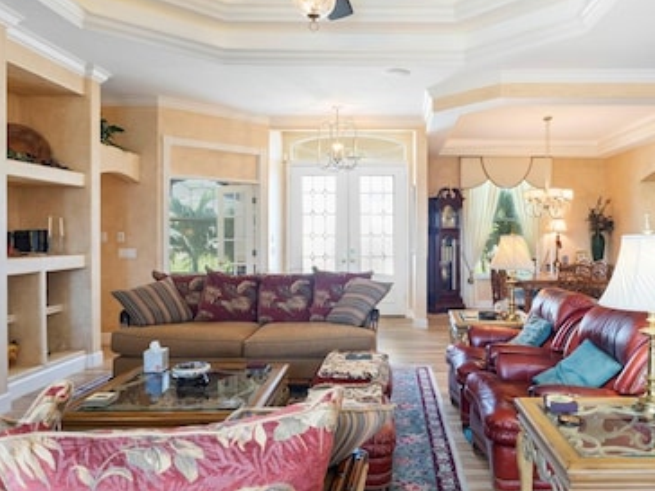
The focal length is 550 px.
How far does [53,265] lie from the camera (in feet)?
17.4

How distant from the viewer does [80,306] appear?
5874 millimetres

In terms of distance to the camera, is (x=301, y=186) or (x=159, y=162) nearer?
(x=159, y=162)

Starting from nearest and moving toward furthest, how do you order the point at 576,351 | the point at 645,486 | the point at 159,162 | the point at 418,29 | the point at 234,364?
the point at 645,486 < the point at 576,351 < the point at 234,364 < the point at 418,29 < the point at 159,162

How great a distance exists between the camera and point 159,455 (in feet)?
3.85

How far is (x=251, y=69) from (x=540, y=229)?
6.19 m

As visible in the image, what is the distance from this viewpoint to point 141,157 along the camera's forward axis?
6993 millimetres

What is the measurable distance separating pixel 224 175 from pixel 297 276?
2.72 meters

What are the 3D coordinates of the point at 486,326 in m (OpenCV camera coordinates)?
(1.25, 0.63, 4.18)

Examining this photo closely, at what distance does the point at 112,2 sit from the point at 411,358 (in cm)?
423

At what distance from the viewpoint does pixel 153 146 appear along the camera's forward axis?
6956 millimetres

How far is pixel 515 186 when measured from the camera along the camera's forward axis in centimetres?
941

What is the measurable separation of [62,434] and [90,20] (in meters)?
4.29

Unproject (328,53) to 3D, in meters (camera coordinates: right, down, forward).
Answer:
(0.03, -1.78, 5.11)

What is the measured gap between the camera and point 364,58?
5.10 meters

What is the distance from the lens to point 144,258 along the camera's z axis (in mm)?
6993

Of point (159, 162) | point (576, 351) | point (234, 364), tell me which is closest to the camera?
point (576, 351)

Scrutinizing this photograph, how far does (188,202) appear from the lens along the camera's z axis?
738 cm

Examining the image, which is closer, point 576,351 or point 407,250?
point 576,351

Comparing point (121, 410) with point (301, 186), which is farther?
point (301, 186)

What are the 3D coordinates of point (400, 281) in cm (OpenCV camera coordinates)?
(110, 53, 809)

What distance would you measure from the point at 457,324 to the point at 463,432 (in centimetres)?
107

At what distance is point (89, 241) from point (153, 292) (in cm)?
116
